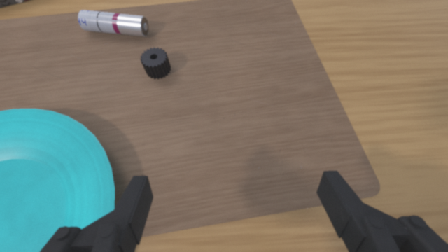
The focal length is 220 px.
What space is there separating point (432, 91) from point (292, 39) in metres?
0.146

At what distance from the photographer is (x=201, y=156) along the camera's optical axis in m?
0.181

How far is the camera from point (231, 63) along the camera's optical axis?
227 mm

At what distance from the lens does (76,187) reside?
0.160 metres

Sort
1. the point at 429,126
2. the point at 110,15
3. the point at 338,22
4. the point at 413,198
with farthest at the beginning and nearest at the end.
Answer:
the point at 338,22
the point at 110,15
the point at 429,126
the point at 413,198

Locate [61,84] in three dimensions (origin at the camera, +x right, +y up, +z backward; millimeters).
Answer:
(-161, 41, -214)

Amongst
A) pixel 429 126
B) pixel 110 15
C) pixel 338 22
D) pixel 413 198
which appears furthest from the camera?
pixel 338 22

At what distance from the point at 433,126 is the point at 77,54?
358 millimetres

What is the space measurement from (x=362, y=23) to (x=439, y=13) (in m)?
0.102

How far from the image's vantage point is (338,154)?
182mm

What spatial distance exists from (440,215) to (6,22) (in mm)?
470

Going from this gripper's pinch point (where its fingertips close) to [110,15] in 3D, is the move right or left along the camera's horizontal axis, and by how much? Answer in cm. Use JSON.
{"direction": "left", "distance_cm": 12.6}

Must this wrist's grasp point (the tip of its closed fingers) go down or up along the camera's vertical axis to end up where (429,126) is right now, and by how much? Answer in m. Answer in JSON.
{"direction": "up", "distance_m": 0.029}

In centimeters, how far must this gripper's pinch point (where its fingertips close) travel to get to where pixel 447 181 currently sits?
18.6

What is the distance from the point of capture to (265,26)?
0.253m

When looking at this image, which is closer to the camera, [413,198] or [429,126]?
[413,198]

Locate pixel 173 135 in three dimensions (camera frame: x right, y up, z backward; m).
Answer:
(-0.044, -0.008, -0.189)

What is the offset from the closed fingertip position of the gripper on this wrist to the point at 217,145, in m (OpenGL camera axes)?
(-0.012, 0.012, -0.080)

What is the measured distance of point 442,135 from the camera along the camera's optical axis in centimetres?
19.1

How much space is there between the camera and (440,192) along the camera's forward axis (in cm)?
16.9

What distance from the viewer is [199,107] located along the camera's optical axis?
20.2cm

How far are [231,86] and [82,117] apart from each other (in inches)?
5.60

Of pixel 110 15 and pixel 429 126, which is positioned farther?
pixel 110 15

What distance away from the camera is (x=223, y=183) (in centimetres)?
17.1

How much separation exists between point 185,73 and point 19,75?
16.9cm

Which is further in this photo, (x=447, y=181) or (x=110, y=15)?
(x=110, y=15)

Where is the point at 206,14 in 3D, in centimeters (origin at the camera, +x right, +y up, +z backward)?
(-2.1, 13.6, -26.3)
